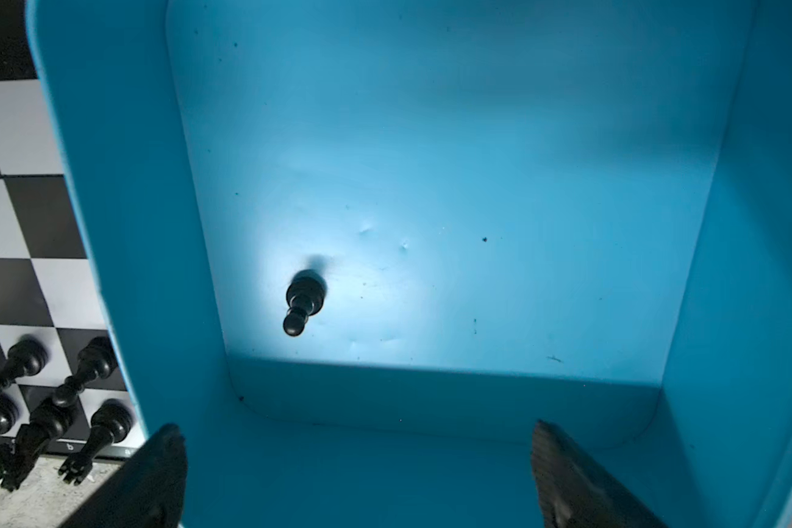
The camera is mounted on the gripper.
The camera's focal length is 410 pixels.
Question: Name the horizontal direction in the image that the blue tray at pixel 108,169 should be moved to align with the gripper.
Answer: Right

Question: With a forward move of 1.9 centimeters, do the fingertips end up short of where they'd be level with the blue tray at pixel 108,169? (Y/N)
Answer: Y

